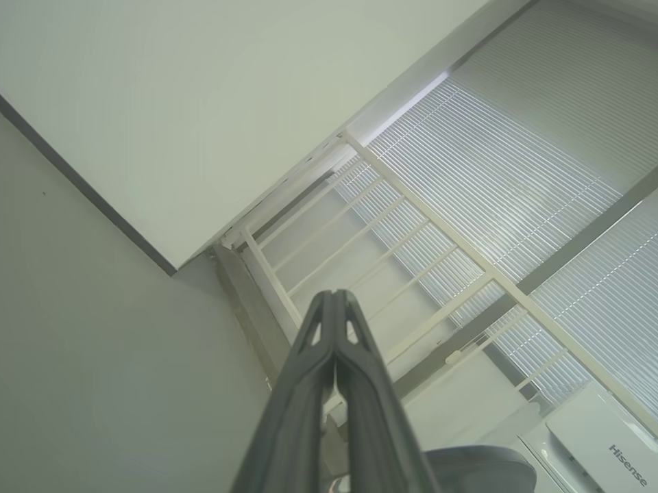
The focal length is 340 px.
The distance from the camera to the point at (123, 341) is 97 centimeters.
Depth-wise, the point at (119, 224) exceeds the point at (60, 463) by 73 centimeters.
The distance from the camera to the point at (205, 467) comes out to 89 centimeters.
The distance of the point at (208, 447) from the point at (205, 467) is about 6 centimeters.
